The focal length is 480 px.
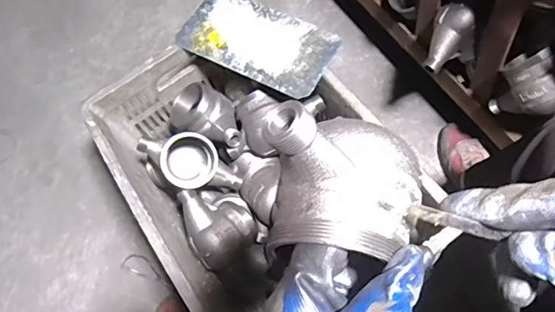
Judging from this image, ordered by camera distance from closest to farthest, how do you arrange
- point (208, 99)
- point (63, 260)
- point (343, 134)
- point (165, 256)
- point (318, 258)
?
point (318, 258) < point (343, 134) < point (165, 256) < point (208, 99) < point (63, 260)

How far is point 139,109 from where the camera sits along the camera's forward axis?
771 millimetres

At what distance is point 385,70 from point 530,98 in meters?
0.397

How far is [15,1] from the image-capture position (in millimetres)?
1221

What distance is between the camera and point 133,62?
1.082 meters

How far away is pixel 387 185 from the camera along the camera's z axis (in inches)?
9.67

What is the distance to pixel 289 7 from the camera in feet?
3.591

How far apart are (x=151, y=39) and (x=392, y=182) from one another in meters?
0.943

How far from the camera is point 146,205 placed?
634 millimetres

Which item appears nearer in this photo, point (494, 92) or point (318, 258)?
point (318, 258)

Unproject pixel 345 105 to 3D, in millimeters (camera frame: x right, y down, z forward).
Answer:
(94, -70, 649)

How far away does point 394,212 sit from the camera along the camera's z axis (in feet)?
0.798

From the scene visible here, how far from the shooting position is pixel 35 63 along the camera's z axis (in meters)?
1.124

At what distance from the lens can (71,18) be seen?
3.866 ft

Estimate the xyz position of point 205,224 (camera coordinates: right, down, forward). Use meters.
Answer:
(-0.103, 0.099, 0.691)

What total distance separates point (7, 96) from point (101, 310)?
0.555 metres

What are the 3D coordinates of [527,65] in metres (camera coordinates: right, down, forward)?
(0.325, -0.118, 0.601)

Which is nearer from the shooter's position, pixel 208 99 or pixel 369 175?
pixel 369 175

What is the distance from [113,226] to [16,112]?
372 mm

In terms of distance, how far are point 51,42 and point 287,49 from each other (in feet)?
2.374

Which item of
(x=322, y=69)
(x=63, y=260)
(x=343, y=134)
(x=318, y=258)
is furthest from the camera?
(x=63, y=260)

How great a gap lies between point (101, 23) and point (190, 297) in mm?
812
